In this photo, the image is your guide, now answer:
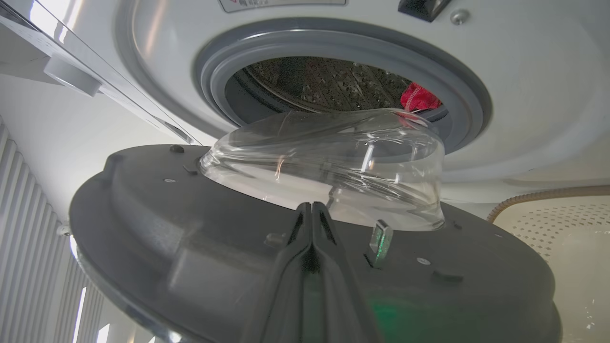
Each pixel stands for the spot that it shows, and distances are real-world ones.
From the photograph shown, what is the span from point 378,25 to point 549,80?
0.112m

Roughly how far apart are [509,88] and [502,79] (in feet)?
0.040

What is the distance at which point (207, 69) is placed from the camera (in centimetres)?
20.6

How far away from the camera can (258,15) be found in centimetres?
13.9

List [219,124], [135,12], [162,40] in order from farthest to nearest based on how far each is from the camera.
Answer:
1. [219,124]
2. [162,40]
3. [135,12]

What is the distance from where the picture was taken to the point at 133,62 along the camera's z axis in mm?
196

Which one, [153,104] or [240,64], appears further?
[153,104]

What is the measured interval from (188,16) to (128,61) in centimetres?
8.7

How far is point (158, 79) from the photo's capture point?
0.781 ft

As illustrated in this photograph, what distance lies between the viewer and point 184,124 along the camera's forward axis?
0.332m

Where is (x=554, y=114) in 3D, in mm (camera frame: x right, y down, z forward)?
(184, -56, 161)

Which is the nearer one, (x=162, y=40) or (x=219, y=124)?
(x=162, y=40)

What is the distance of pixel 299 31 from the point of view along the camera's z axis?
0.143 m

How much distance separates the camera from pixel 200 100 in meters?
0.284

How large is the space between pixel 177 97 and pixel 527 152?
0.386 metres

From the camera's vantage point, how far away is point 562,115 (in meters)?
0.162

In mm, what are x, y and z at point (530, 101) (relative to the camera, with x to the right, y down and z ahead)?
(158, -62, 155)

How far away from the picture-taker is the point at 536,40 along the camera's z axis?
4.33 inches

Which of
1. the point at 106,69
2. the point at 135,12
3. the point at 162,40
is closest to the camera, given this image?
the point at 135,12

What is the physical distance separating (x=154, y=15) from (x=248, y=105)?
157mm

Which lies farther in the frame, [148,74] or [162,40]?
[148,74]

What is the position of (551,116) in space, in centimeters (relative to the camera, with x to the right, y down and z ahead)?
(18.5, -5.5, 16.5)

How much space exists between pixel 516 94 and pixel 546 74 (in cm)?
2.3
